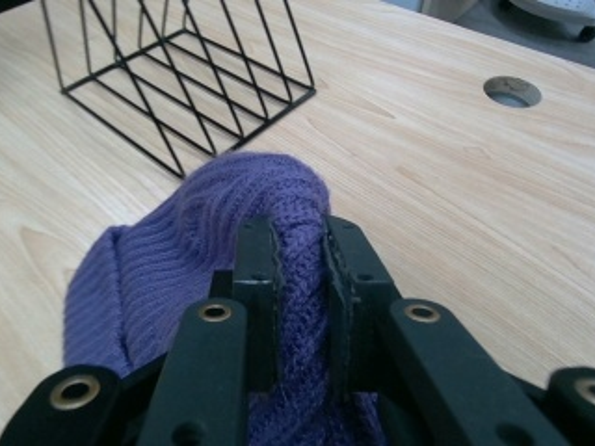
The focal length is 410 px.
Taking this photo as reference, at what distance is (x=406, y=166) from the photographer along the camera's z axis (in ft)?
1.065

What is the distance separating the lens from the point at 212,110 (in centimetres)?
36.2

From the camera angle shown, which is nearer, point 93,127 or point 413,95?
point 93,127

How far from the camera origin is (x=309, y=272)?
9.4 centimetres

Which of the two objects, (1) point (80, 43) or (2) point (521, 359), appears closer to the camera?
(2) point (521, 359)

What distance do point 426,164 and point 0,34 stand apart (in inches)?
19.71

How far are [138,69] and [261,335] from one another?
15.87 inches

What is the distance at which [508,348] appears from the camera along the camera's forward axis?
23.8 centimetres

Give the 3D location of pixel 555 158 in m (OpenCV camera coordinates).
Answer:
(0.201, -0.050, 0.335)

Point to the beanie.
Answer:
(194, 259)

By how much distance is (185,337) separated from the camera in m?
0.061

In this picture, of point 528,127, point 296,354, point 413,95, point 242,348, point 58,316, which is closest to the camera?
point 242,348

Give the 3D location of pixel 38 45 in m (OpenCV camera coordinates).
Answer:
(-0.294, -0.202, 0.431)

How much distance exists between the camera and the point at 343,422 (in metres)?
0.088

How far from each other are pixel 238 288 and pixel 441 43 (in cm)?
45.0

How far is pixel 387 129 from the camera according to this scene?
13.89 inches

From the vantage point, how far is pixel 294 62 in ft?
1.359

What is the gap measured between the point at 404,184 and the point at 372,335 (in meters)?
0.248
